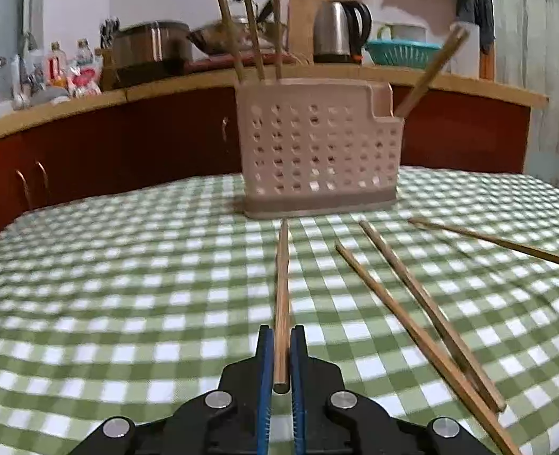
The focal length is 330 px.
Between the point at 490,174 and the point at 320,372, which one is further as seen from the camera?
the point at 490,174

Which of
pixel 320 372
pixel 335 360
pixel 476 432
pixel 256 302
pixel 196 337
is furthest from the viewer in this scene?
pixel 256 302

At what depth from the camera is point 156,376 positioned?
0.532 feet

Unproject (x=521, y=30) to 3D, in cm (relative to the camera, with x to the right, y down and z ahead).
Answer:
(116.9, -100.4, 105.2)

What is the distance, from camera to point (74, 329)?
19.3cm

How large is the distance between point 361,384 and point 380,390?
1.1cm

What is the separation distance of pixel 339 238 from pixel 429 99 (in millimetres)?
549

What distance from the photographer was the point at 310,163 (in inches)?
13.36

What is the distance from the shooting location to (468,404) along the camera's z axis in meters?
0.128

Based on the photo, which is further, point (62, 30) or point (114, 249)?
point (62, 30)

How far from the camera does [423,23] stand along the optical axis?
1009mm

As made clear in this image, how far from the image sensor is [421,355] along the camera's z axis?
0.167 metres

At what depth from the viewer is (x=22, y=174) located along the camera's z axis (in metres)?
0.537

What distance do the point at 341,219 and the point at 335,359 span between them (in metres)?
0.199

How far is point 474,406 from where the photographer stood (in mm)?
124

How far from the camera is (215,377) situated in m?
0.163

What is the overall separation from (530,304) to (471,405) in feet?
0.402

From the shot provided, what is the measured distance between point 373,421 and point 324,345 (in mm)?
122

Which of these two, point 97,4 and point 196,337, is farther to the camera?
point 97,4

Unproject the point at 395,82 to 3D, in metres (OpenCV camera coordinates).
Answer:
(0.257, -0.331, 0.655)

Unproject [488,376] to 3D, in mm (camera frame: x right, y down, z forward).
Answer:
(120, 82, 144)

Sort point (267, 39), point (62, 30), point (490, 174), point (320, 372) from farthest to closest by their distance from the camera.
point (62, 30), point (267, 39), point (490, 174), point (320, 372)

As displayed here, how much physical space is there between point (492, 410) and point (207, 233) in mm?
293
